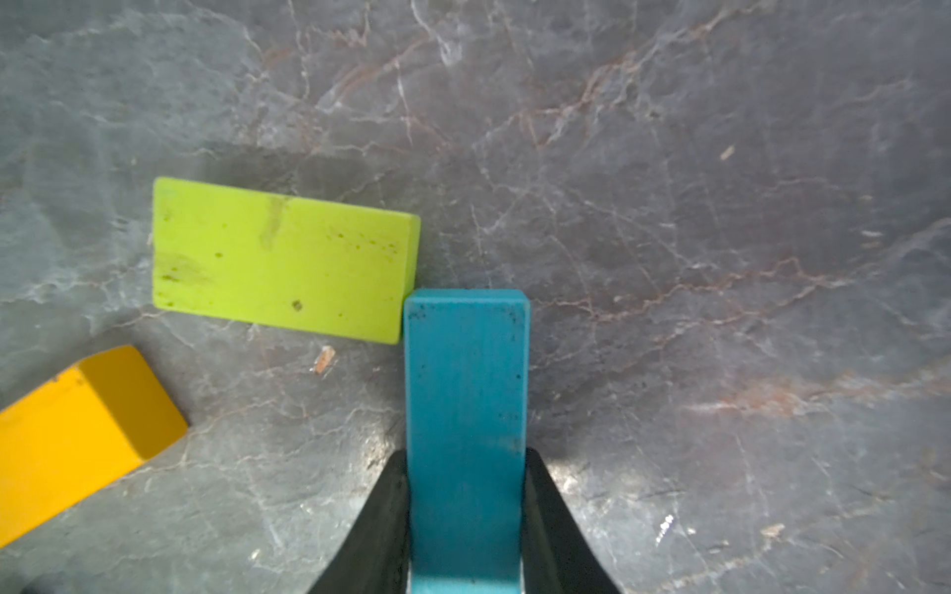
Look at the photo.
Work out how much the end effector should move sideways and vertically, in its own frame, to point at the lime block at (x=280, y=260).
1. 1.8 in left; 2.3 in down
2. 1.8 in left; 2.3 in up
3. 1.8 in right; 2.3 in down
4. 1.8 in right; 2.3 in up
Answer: 2. 1.8 in left; 2.3 in up
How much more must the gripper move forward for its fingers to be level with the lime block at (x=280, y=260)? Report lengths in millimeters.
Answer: 11 mm.
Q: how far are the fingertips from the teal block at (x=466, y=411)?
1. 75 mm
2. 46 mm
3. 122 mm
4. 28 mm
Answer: 4. 28 mm
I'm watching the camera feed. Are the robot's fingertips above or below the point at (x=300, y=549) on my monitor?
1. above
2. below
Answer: 1. above
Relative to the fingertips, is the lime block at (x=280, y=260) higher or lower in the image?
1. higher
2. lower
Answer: 1. higher
